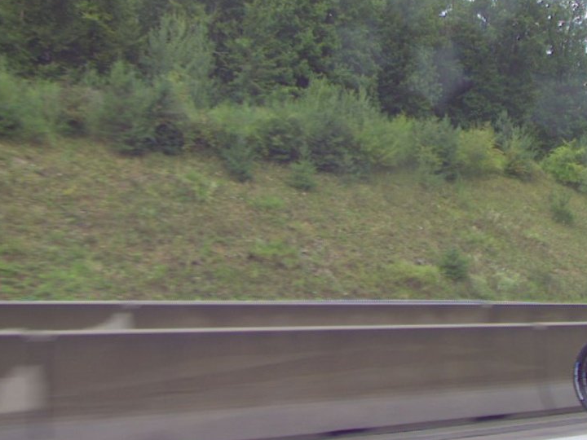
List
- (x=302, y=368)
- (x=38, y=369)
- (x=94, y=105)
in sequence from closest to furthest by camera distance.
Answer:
(x=38, y=369) < (x=302, y=368) < (x=94, y=105)

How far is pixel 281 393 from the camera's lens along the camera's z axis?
750 centimetres

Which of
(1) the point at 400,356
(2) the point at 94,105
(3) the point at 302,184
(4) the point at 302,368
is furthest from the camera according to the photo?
(3) the point at 302,184

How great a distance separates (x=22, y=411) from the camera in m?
6.07

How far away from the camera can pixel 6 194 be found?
32.8 meters

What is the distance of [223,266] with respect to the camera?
3456 cm

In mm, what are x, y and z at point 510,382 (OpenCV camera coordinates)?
(1338, 977, 5048)

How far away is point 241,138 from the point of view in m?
42.9

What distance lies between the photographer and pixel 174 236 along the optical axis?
34803 mm

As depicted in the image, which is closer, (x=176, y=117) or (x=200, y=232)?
(x=200, y=232)

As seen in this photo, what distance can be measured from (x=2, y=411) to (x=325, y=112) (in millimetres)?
43573

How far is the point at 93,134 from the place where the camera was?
133 ft

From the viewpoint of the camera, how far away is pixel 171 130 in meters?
42.7

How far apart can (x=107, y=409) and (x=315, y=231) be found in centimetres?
3432

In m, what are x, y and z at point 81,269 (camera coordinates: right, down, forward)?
(-8.24, 1.81, 30.53)

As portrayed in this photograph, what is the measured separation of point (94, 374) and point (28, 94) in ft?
110

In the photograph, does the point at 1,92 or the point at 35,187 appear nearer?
the point at 35,187

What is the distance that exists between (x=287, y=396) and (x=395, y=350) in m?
2.39

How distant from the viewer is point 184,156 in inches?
1656

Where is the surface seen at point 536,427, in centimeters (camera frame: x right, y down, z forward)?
(147, 121, 493)

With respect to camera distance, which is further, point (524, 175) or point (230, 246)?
point (524, 175)

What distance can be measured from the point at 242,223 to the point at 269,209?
2568mm

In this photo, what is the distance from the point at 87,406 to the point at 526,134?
195ft
